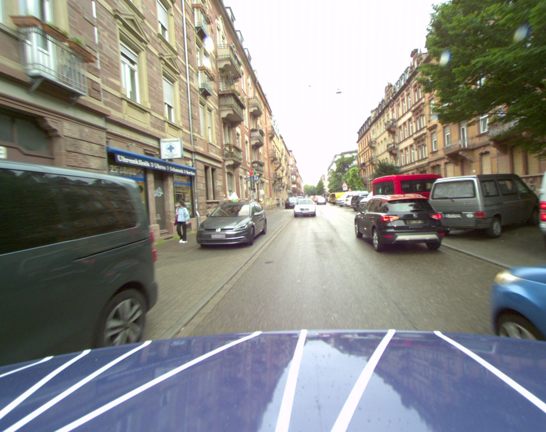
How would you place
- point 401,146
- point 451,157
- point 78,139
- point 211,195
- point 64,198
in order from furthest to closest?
point 401,146 > point 451,157 > point 211,195 > point 78,139 > point 64,198

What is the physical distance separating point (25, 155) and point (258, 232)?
636cm

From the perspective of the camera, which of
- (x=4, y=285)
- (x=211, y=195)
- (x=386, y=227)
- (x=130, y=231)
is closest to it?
(x=4, y=285)

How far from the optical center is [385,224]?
633cm

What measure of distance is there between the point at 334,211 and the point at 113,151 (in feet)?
73.6

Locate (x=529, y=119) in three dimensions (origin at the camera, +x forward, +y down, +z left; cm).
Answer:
(789, -336, -905)

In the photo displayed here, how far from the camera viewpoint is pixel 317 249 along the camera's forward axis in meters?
8.36

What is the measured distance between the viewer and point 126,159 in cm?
882

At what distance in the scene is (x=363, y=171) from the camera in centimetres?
6471

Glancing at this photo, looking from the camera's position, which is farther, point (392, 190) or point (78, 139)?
point (392, 190)

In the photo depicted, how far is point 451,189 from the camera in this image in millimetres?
7543

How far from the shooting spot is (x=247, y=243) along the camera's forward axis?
8443 millimetres

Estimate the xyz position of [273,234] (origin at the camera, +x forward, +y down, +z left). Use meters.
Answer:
(12.22, 0.84, -0.11)

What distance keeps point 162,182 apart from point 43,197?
9615 mm

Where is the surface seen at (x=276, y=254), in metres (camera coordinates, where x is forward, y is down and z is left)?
(7.90, 1.15, -0.17)

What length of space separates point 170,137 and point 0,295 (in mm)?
11057

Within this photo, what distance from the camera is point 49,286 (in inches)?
85.6

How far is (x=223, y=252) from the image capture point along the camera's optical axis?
28.2 feet

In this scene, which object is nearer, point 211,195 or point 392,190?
point 392,190

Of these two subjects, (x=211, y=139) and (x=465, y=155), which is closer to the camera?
(x=211, y=139)

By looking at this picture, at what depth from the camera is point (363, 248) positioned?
8050mm

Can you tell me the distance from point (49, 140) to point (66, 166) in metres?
0.63

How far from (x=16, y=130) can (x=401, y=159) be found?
132 feet
